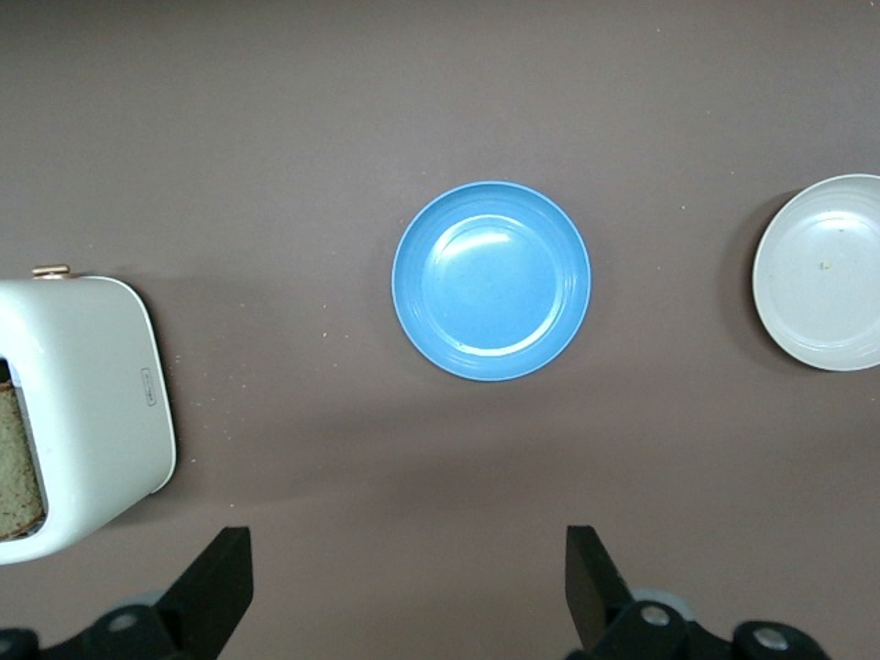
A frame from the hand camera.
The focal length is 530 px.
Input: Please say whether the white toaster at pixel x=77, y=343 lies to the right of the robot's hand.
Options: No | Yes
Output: No
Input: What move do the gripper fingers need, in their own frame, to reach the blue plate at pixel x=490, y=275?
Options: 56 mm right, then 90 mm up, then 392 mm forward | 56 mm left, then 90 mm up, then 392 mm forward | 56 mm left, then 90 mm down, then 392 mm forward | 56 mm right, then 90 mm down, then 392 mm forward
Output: 56 mm right, then 90 mm up, then 392 mm forward
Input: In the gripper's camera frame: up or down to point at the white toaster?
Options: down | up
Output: up
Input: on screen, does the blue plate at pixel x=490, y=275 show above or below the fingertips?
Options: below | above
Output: above
